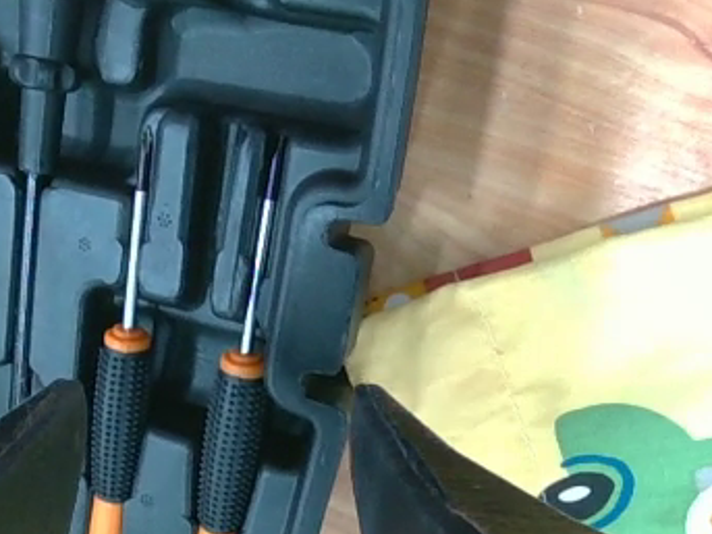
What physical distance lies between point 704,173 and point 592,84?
0.03m

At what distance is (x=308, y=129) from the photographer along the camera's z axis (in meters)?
0.17

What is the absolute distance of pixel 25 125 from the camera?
0.18m

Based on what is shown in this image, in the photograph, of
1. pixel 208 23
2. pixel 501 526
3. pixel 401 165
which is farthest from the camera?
pixel 208 23

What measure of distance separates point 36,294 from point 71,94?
0.160ft

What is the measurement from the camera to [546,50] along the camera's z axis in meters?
0.18

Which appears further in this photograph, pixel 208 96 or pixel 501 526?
pixel 208 96

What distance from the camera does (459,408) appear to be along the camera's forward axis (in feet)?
0.60

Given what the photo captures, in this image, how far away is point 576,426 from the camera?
18.2 centimetres

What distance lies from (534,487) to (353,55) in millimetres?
103

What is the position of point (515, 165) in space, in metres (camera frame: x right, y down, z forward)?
(0.034, -0.022, 0.183)

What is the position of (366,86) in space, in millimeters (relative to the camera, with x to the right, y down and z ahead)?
(2, -39, 177)

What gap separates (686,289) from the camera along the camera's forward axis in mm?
173

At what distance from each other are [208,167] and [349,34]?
0.04 metres

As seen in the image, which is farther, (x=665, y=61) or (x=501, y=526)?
(x=665, y=61)

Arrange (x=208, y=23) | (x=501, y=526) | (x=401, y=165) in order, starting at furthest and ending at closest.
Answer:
(x=208, y=23)
(x=401, y=165)
(x=501, y=526)

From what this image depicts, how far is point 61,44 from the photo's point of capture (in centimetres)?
17.3

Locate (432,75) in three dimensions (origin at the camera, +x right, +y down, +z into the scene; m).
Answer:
(0.016, -0.042, 0.183)

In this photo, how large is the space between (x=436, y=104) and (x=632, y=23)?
1.63 inches

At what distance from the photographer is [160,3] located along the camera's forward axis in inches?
6.96

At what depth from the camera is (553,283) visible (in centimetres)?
17.7

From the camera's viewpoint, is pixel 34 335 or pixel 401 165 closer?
pixel 401 165

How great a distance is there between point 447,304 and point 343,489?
0.06m
